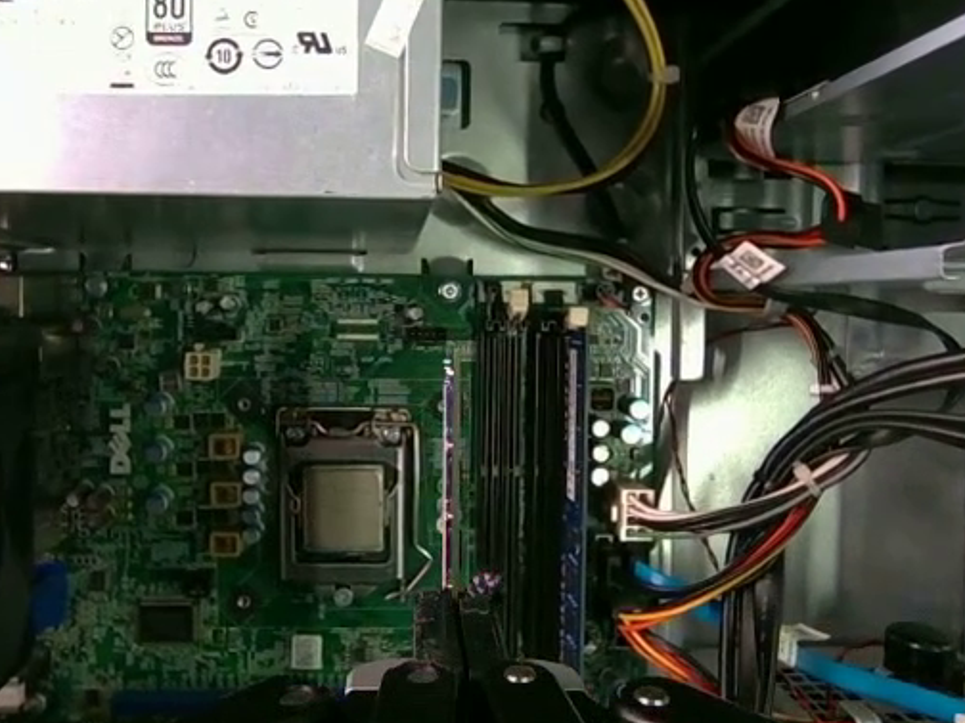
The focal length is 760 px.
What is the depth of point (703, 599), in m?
0.245
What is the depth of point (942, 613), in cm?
31.5
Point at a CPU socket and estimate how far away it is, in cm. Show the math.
Position in the image: (349, 460)
Edges: (347, 408), (347, 584)
Apparent size = 584 − 408 = 176 px
True size ≈ 6.6 cm
Distance from the camera = focal length × true size ÷ apparent size = 760 × 6.6 ÷ 176 = 28.5 cm
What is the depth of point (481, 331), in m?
0.285
